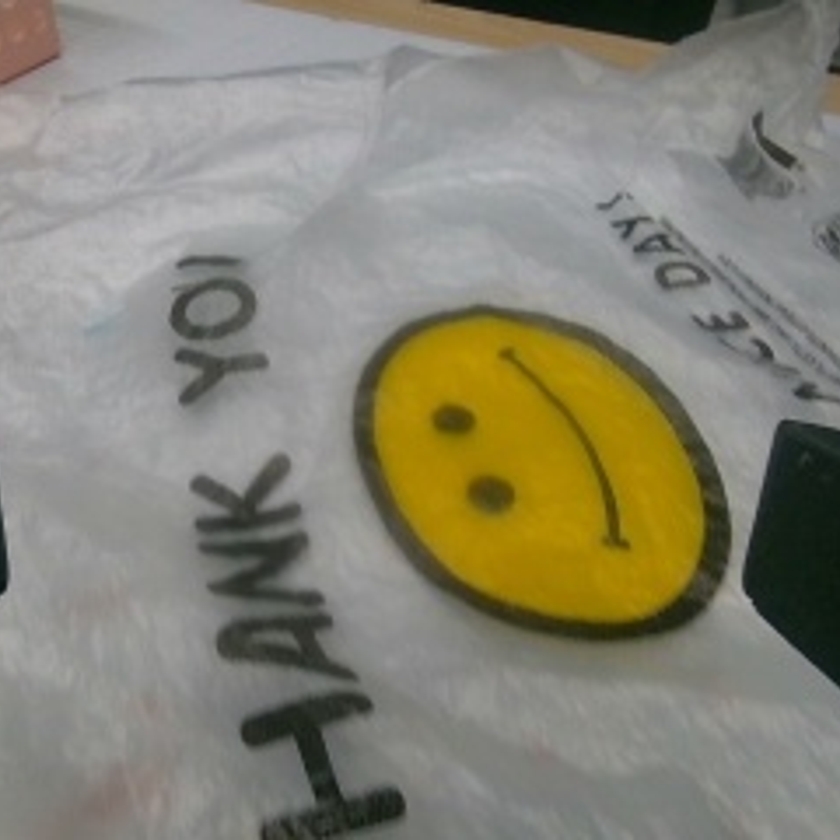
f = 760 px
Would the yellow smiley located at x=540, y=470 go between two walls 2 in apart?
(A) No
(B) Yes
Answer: A
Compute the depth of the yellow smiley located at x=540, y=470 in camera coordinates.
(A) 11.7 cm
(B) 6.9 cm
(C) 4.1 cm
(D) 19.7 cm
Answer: D
